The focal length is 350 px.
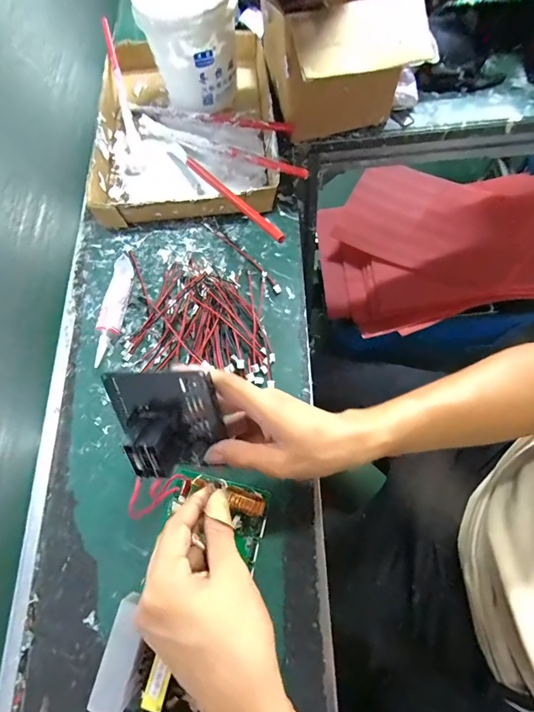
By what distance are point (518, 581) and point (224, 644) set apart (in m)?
0.284

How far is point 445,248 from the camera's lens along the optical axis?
93.2 centimetres

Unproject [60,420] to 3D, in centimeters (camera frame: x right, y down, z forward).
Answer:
(-22.1, 6.9, 37.7)

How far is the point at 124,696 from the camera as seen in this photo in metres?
0.254

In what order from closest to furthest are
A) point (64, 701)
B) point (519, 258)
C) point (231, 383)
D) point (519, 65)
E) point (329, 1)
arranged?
point (231, 383), point (64, 701), point (329, 1), point (519, 65), point (519, 258)

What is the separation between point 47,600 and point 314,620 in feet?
0.807

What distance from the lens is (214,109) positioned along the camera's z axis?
51.8cm

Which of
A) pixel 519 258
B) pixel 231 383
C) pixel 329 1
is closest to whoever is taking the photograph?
pixel 231 383

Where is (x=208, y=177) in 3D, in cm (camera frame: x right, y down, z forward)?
(-7.3, -22.0, 43.3)

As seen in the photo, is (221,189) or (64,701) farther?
(221,189)

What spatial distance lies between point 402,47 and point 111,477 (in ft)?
1.735

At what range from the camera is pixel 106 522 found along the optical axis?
0.339 metres

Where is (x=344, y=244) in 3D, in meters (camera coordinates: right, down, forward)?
(0.207, -0.299, 0.945)

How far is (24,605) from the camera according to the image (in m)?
0.328

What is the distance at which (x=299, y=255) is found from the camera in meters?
0.426

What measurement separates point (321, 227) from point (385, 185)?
202mm

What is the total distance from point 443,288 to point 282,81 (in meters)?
0.588

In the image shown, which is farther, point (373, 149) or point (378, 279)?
point (378, 279)

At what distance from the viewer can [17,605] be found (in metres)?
0.330

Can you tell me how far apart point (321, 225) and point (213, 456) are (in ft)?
2.882

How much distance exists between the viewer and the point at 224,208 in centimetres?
43.9

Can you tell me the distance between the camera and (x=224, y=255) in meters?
0.433

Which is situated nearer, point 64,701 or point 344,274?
point 64,701
